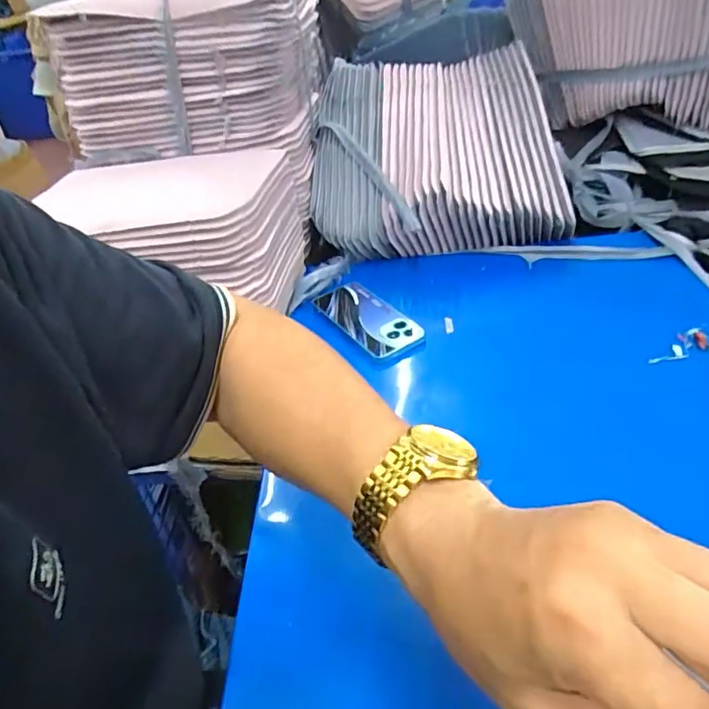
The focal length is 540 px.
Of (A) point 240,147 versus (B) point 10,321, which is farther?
(A) point 240,147

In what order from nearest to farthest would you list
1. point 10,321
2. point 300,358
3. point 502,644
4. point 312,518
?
point 502,644 < point 10,321 < point 300,358 < point 312,518

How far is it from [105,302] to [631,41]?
1.061 m

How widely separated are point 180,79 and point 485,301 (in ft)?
1.636

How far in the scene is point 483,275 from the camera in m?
0.776

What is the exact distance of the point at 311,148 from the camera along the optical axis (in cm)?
81.6

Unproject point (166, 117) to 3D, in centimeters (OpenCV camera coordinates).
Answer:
(-25.8, -32.6, 71.9)

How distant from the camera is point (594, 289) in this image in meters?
0.696

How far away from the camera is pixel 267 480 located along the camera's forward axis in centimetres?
49.1

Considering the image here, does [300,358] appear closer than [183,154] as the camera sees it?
Yes

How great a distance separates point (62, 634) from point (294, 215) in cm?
60.5

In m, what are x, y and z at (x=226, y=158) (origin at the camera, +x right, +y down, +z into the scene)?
(-0.180, -0.278, 0.743)

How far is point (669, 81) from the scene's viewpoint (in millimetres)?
860

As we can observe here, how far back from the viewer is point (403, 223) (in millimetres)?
754

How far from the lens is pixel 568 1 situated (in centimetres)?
94.3

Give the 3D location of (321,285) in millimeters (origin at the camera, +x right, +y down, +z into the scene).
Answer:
(-48, -100, 767)

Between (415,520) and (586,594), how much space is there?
3.48 inches

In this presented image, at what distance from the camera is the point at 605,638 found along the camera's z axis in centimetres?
15.8

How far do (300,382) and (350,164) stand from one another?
58.7cm

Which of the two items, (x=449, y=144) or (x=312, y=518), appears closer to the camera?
(x=312, y=518)

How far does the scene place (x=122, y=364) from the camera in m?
0.270

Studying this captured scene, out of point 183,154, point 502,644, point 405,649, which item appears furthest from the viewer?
point 183,154

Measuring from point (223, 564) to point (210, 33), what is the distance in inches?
28.60
